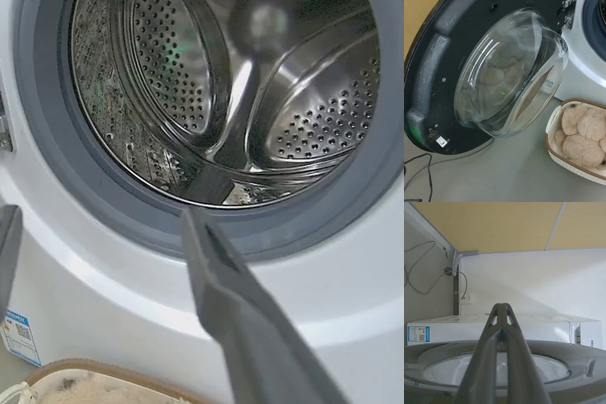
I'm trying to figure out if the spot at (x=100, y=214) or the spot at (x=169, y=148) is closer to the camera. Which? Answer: spot at (x=100, y=214)
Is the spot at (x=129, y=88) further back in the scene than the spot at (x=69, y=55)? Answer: Yes
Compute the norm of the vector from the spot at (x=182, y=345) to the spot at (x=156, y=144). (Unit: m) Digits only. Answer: 0.390
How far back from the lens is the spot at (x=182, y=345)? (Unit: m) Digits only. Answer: 0.432
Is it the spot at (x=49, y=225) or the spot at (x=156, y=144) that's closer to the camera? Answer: spot at (x=49, y=225)
